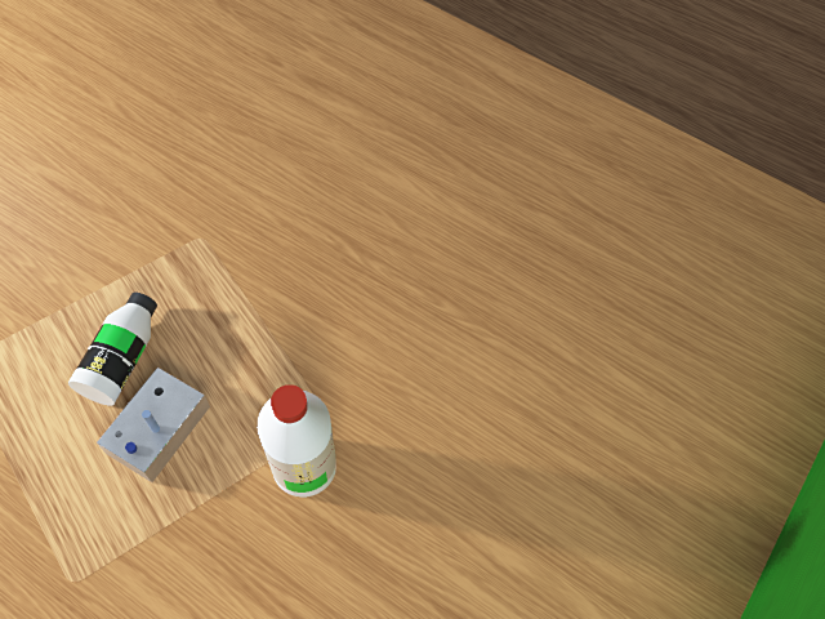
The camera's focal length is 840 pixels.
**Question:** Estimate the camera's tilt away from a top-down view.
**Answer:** 29 deg

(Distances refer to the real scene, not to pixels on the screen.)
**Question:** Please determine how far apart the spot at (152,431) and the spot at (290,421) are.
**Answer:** 198 mm

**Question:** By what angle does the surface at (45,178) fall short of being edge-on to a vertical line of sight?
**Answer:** 90 deg

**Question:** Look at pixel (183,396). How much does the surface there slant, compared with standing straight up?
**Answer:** 90 deg

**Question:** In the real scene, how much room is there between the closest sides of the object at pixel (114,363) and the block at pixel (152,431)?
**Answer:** 18 mm

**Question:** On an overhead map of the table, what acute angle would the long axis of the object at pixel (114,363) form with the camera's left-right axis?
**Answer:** 71 deg

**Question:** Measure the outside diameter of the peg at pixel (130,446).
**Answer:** 10 mm

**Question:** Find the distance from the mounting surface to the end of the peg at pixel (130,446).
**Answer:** 6 mm

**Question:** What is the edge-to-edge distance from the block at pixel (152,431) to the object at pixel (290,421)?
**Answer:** 87 mm

